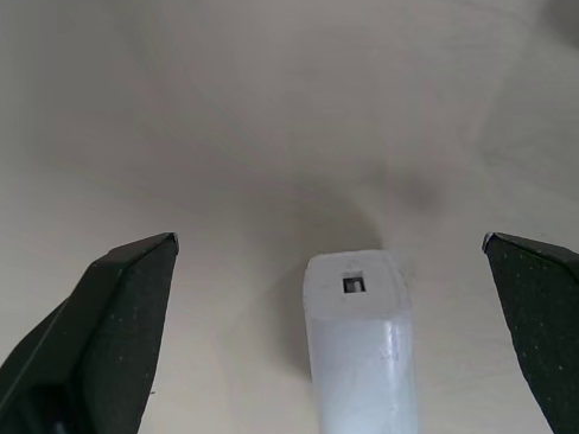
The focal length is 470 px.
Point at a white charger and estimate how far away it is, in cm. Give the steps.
Position in the image: (357, 306)
Edges: (313, 380), (412, 369)
Span in the image = sqrt((412 - 313)^2 + (380 - 369)^2) = 100 px
Real span: about 2.2 cm
Depth = focal length * real span / span in the image = 470 * 2.2 / 100 = 10.3 cm
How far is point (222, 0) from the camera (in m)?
0.109
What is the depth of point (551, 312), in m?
0.079
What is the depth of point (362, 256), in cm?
11.6
